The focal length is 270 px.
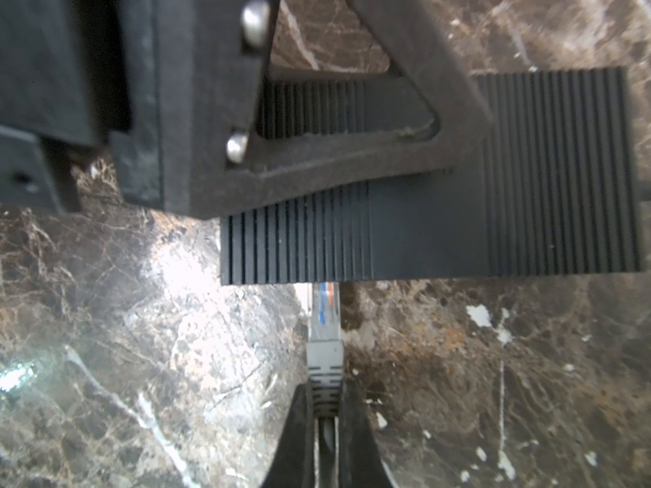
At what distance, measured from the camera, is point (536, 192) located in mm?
89

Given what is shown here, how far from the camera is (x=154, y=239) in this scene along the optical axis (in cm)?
12.1

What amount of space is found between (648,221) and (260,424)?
0.183 meters

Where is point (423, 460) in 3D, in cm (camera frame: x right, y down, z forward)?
(4.0, 8.2, 11.1)

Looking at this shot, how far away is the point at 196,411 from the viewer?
116mm

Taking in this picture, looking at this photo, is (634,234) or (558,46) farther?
(558,46)

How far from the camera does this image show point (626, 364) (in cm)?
11.2

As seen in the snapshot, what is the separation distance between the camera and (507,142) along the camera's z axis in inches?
3.56

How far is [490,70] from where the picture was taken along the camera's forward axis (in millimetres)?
121

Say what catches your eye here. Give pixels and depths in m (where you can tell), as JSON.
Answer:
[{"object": "switch", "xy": [487, 228], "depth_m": 0.089}, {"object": "plug", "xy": [324, 312]}]

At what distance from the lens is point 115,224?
0.402 ft

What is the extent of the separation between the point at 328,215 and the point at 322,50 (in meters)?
0.082

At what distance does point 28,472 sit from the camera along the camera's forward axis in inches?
4.60

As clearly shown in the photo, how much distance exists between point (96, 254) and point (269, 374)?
91mm

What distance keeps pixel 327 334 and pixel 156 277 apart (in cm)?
8.0

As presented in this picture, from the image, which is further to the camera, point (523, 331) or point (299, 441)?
point (523, 331)

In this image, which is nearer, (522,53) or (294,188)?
(294,188)

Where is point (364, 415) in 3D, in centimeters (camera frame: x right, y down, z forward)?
(1.1, 4.4, 7.6)
